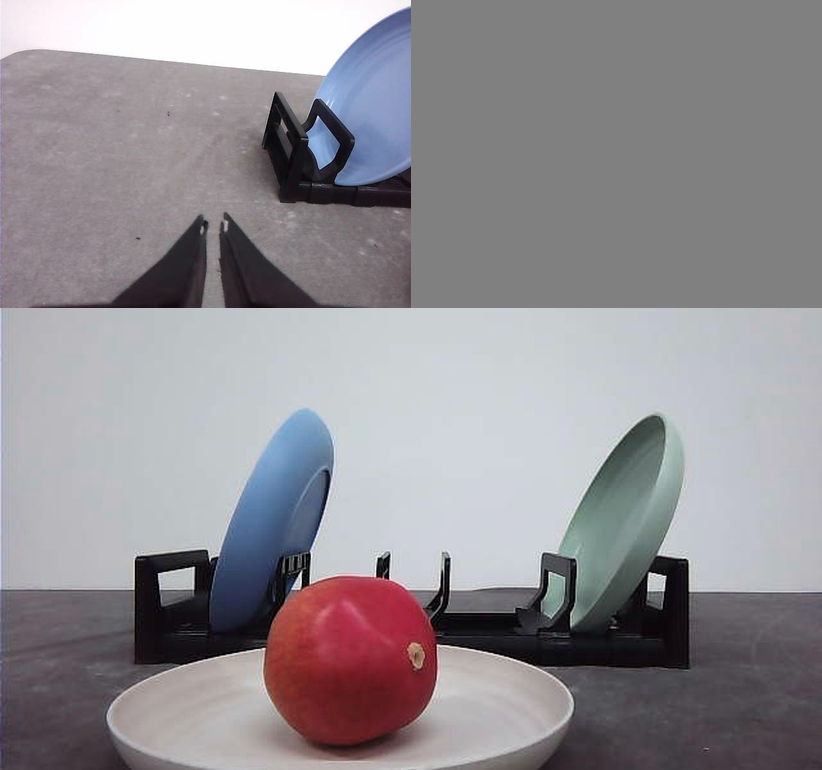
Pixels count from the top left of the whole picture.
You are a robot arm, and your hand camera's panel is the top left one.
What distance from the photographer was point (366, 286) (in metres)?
0.238

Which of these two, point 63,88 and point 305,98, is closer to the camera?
point 63,88

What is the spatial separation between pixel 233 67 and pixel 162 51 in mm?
172

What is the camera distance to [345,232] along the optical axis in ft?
0.940

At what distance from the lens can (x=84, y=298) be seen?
205mm

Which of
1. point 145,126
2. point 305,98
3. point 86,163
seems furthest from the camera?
point 305,98

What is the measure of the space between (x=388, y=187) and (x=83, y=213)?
316 millimetres

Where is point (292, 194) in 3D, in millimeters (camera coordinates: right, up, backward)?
(85, -43, -311)

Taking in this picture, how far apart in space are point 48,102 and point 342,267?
17.84 inches

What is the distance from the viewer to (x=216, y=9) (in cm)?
64.4

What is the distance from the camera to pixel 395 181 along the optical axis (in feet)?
1.094

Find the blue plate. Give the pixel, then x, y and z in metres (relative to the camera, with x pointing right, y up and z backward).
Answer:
(372, 122), at (0.180, 0.035, -0.332)

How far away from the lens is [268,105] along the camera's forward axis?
53.9 centimetres

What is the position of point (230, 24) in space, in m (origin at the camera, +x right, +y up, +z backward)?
(0.037, 0.293, -0.661)

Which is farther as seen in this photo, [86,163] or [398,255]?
[86,163]

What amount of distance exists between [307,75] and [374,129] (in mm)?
436

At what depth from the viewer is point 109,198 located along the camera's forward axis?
0.954 ft

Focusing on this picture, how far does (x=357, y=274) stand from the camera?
0.809 ft
